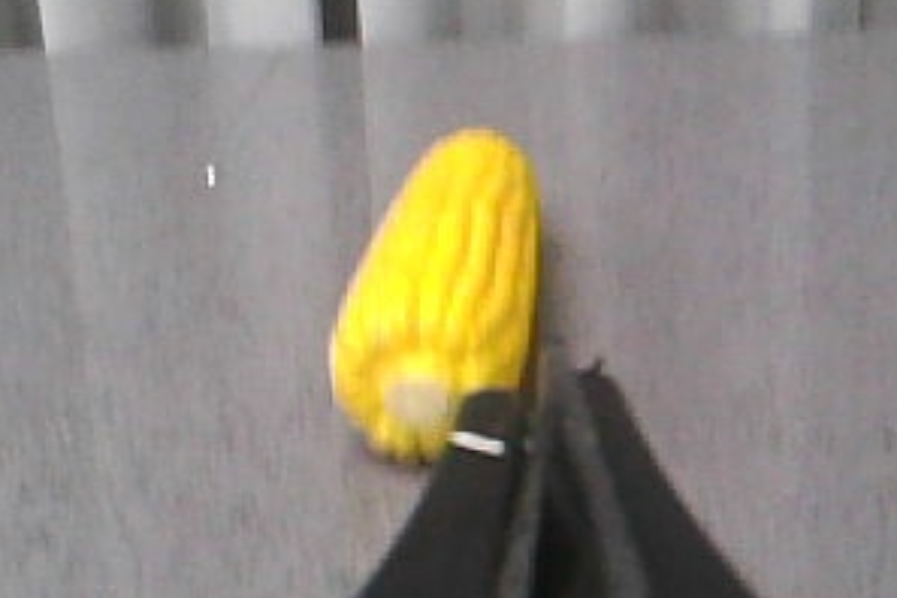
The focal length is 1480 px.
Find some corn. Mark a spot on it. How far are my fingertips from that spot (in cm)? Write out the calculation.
Where the fingertips would meet: pixel (557, 499), depth: about 11.7 cm
Corn: pixel (439, 309), depth: about 37.9 cm
Ahead = object depth - fingertip depth = 37.9 - 11.7 = 26.2 cm
Right of the fingertips: about -2.3 cm
Down from the fingertips: about 2.4 cm
Total distance = sqrt(ahead^2 + right^2 + down^2) = sqrt(26.2^2 + (-2.3)^2 + 2.4^2) = 26.4 cm
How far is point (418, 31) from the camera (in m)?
0.812
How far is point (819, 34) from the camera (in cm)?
79.0
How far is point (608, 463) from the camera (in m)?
0.097
